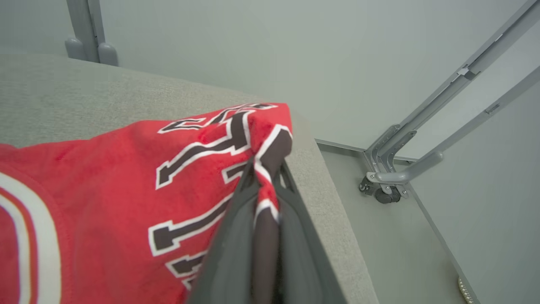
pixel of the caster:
(386, 191)
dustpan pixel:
Can't see any dustpan.
